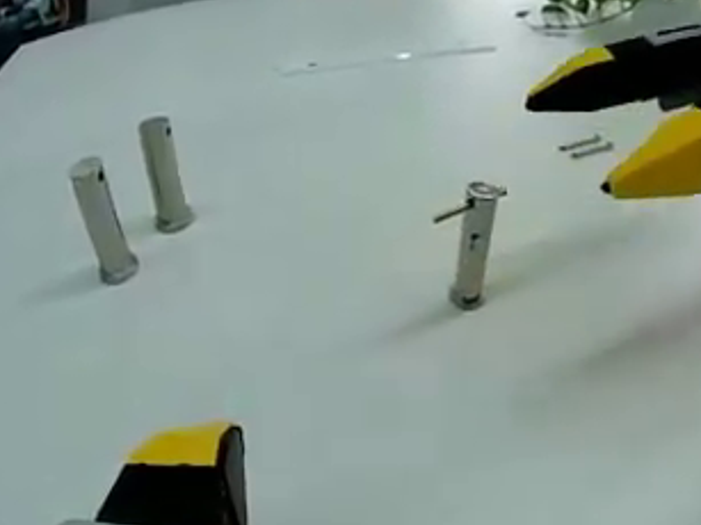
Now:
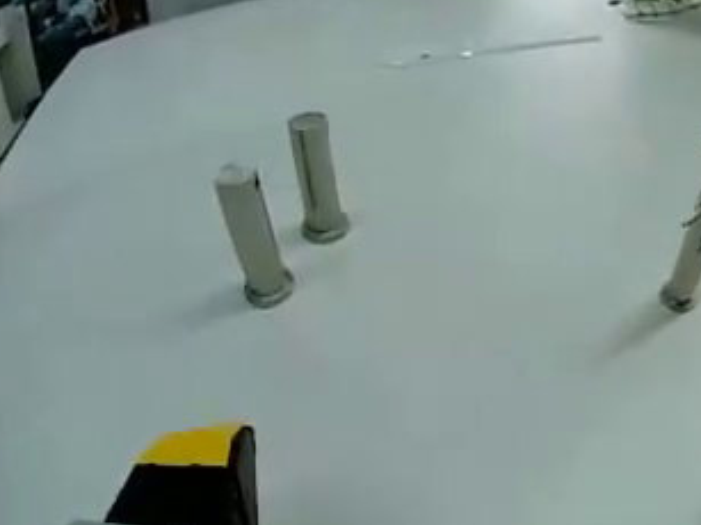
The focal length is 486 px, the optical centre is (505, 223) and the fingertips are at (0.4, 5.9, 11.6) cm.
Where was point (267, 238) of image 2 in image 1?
[113, 226]
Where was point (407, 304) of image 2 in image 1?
[220, 288]
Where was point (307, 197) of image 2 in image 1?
[154, 191]
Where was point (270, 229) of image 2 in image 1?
[116, 218]
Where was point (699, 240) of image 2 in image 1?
[469, 238]
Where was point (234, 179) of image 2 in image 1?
[83, 172]
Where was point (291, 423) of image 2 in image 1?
[117, 388]
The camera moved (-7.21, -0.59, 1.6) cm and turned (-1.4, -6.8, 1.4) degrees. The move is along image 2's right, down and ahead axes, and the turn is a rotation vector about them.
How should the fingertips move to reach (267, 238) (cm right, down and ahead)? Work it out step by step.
Same point in image 1: (113, 226)
Lens distortion: too large to triangulate
Estimated depth ≈ 19.1 cm
Right of the camera ≈ -10.2 cm
Down from the camera ≈ 0.7 cm
From the fingertips = (right, down, depth) - fingertips = (-10.2, 0.7, 19.1) - (0.4, 5.9, 11.6) = (-10.6, -5.2, 7.5) cm
Would the fingertips close on that exact spot? no
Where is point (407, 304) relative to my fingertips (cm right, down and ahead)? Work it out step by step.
Same point in image 1: (220, 288)
Lens distortion: too large to triangulate
Estimated depth ≈ 21.2 cm
Right of the camera = (x - centre x) × depth / focal length = (407 - 505) × 21.2 / 486 = -4.3 cm
Down from the camera = (y - centre y) × depth / focal length = (304 - 223) × 21.2 / 486 = 3.5 cm
From the fingertips = (right, down, depth) - fingertips = (-4.3, 3.5, 21.2) - (0.4, 5.9, 11.6) = (-4.7, -2.4, 9.6) cm
Would the fingertips close on that exact spot? no
